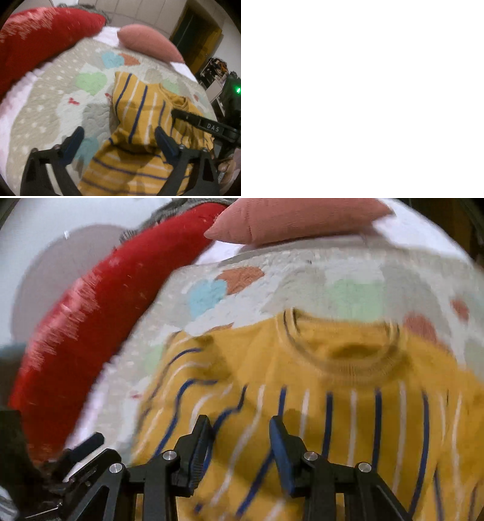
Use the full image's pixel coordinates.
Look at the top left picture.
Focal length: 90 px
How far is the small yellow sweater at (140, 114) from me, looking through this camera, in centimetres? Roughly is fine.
14 cm
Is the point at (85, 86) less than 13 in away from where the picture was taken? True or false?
True
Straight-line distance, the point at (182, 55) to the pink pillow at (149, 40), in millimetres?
3073 mm
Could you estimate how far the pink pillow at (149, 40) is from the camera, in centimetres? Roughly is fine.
38 cm
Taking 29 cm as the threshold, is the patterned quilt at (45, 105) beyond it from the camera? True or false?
False
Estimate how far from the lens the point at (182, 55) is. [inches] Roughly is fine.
92 in
